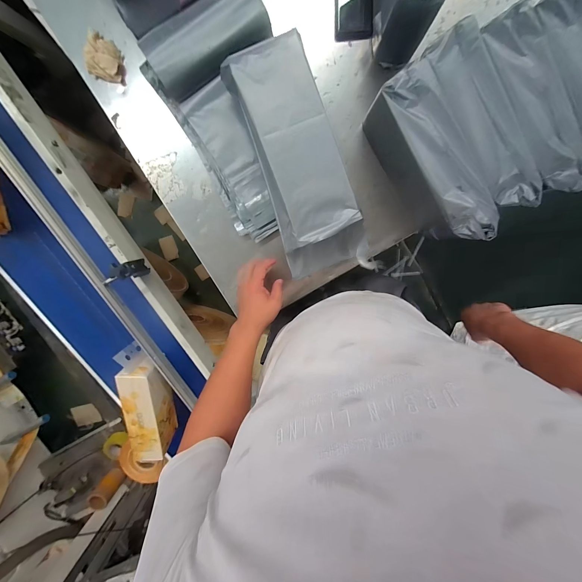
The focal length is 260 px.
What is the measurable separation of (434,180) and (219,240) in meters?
0.46

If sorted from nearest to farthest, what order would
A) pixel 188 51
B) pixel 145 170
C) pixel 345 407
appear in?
1. pixel 345 407
2. pixel 188 51
3. pixel 145 170

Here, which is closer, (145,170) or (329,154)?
(329,154)

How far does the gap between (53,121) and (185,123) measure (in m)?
0.76

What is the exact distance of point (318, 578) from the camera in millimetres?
146

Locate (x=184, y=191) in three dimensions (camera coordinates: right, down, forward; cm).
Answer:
(-25.0, -23.3, 60.2)

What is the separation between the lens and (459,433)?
18.1 centimetres

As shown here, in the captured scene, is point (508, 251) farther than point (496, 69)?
Yes

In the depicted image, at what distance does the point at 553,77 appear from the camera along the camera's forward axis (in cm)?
43.7

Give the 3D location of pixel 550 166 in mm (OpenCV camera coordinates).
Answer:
(458, -219, 454)

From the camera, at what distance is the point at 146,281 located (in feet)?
2.65

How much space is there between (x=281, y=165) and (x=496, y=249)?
138.6cm

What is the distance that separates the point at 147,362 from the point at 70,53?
2.553 feet

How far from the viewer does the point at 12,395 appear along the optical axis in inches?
52.67

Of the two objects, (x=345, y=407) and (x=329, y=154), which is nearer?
(x=345, y=407)

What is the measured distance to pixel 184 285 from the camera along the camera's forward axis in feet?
4.16

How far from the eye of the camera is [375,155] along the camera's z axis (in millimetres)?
578

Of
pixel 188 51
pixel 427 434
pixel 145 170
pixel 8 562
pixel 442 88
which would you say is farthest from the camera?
pixel 8 562

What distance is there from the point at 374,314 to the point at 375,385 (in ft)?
0.44

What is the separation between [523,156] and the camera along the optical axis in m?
0.45

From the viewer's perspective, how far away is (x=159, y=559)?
240 mm

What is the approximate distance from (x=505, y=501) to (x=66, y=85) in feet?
6.32

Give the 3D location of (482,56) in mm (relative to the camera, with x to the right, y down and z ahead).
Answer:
(321, -393, 431)
